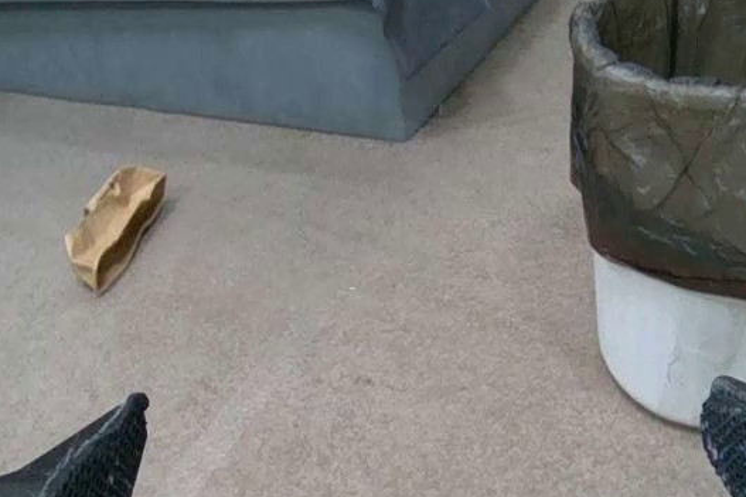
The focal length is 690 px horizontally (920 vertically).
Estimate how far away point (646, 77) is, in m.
0.499
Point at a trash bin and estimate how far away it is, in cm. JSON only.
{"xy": [718, 344], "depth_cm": 58.5}
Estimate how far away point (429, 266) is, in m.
0.898
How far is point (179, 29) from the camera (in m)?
1.293
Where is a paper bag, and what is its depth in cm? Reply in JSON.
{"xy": [111, 225], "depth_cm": 106.2}
